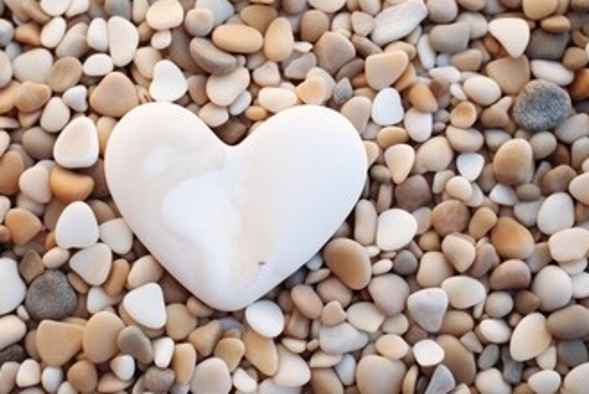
**Give me the longest visible dimension of the heart-shaped stone at (234,195). Measure in inches. Tell me briefly.**
Roughly 2.8in at its longest.

**How wide does the hand have to open to take the gray pebble at (541,107)? Measure in inches. Tell me briefly.**
Probably around 0.7in.

**What depth does the camera see the gray pebble at (541,107) at? Measure in inches. Tell me briefly.**
Approximately 20.4in.

